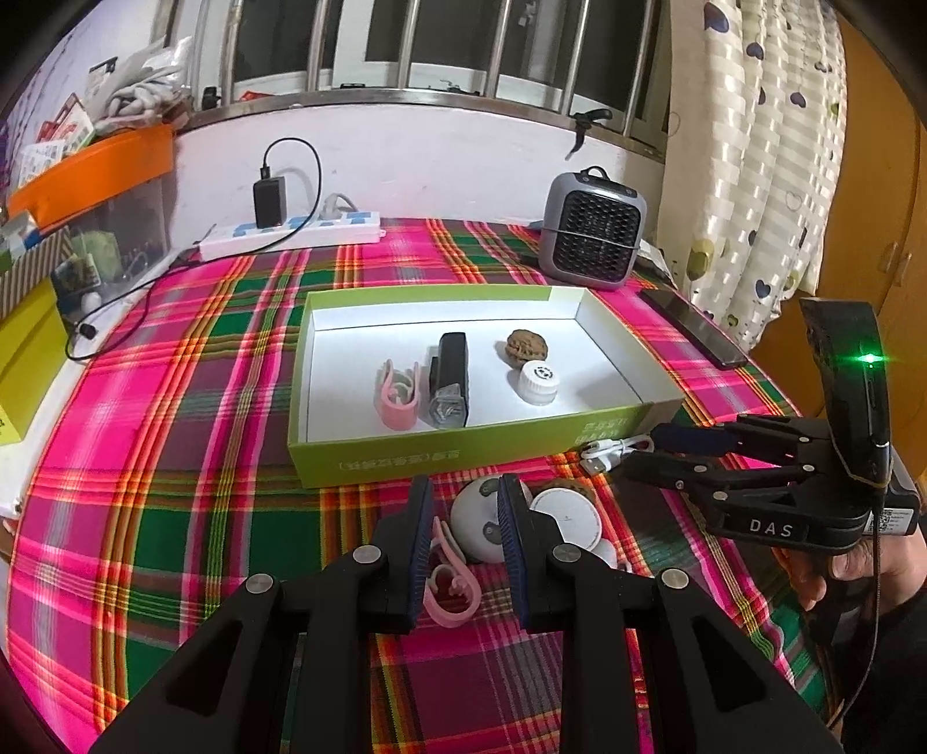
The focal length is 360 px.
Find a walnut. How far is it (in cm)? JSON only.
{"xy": [526, 347], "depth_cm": 24.4}
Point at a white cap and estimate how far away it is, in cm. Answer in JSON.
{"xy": [537, 381], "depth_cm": 22.5}
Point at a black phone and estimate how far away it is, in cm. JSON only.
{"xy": [693, 327], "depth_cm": 36.3}
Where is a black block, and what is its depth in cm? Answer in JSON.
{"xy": [449, 377], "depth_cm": 20.3}
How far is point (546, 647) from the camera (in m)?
0.12
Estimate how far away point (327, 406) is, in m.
0.21
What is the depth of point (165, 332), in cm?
24.5
